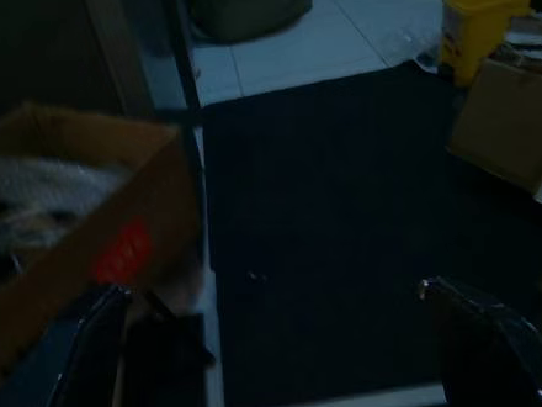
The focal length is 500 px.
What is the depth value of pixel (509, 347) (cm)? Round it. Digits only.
8

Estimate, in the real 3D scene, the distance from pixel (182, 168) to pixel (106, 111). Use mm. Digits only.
323

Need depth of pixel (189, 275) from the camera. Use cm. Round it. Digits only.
117

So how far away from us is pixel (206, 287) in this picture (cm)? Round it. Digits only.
114

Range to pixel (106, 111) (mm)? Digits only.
905

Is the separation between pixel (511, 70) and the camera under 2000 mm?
Yes.

